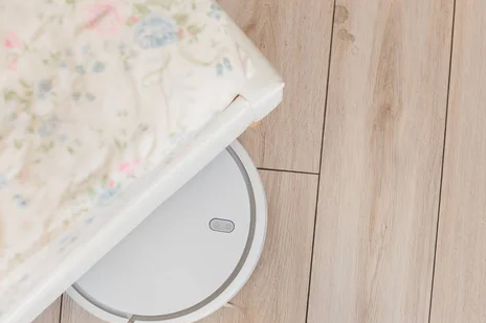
Q: Let me know the depth of the robot vacuum cleaner at [183, 251]. Use a full sentence.
A: The depth at the robot vacuum cleaner at [183, 251] is 1.46 meters.
Q: Let me know the depth of point [439, 292]. Tell me briefly.
A: The depth at point [439, 292] is 1.62 meters.
Q: Let me know the depth of point [431, 142]. Tell me briefly.
A: The depth at point [431, 142] is 1.63 meters.
Q: Let me know the depth of point [284, 53]. Tell me briefly.
A: The depth at point [284, 53] is 1.64 meters.
Q: Let me know the depth of point [236, 194]. Tell me briefly.
A: The depth at point [236, 194] is 1.46 meters.
